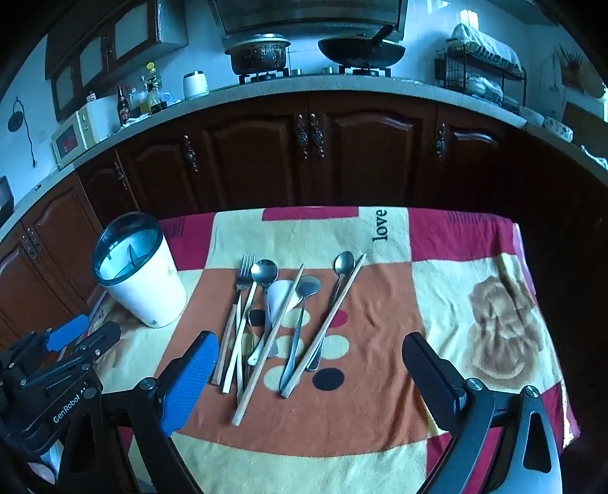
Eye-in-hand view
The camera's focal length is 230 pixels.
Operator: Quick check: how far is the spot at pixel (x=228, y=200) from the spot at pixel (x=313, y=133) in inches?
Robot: About 16in, straight-line.
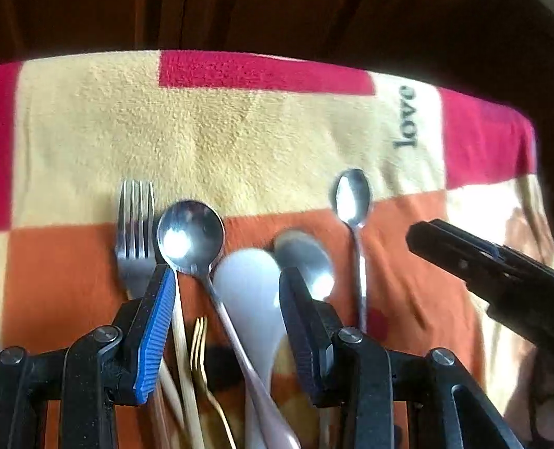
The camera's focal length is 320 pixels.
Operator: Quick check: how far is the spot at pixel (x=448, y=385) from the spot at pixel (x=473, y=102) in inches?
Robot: About 13in, straight-line.
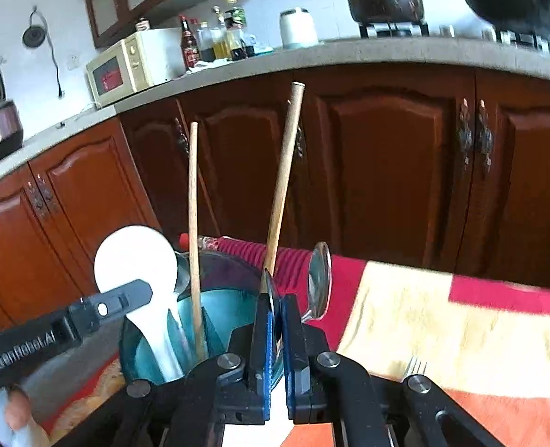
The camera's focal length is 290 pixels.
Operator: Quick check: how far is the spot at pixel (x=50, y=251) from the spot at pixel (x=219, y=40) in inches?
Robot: About 40in, straight-line.
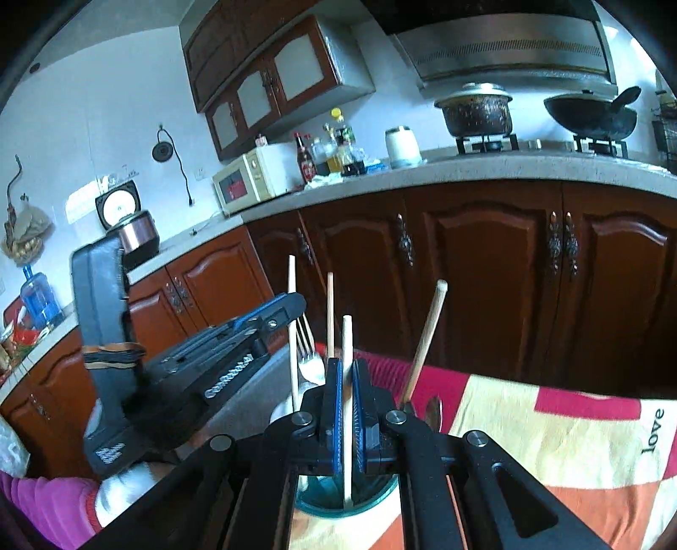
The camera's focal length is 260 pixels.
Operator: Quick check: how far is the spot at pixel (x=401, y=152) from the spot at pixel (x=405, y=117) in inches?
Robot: About 18in, straight-line.
